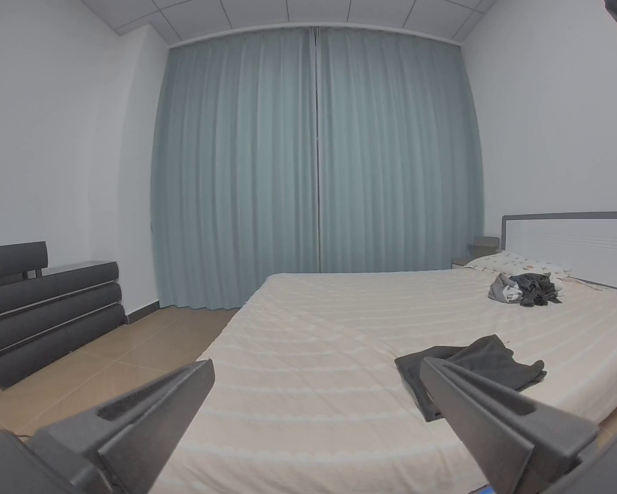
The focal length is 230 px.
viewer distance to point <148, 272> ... 6.3 feet.
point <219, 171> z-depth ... 6.4 feet.
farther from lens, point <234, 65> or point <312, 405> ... Point <234, 65>.
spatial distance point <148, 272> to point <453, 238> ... 9.9 feet.
